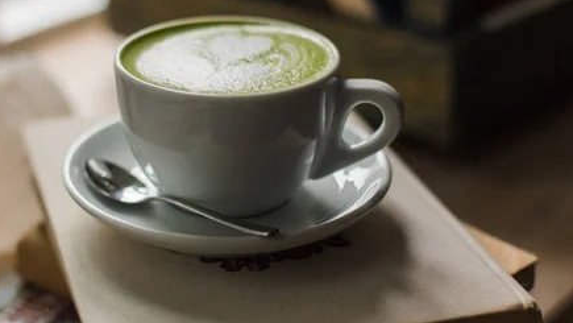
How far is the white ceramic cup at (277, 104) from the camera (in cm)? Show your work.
Edges: (119, 115), (404, 115)
Physical size across the view ~ 14.9 cm
Size in the image = 404 - 119 = 285 px
Focal length ~ 980 px
Depth = focal length * physical size / size in the image = 980 * 14.9 / 285 = 51.2 cm
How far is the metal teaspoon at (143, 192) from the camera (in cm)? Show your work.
Edges: (85, 162), (271, 238)
Physical size across the view ~ 11.4 cm
Size in the image = sqrt((271 - 85)**2 + (238 - 162)**2) = 201 px
Depth = focal length * physical size / size in the image = 980 * 11.4 / 201 = 55.6 cm
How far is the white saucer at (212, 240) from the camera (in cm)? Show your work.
Edges: (63, 165), (380, 201)
Physical size across the view ~ 17.5 cm
Size in the image = sqrt((380 - 63)**2 + (201 - 165)**2) = 319 px
Depth = focal length * physical size / size in the image = 980 * 17.5 / 319 = 53.8 cm
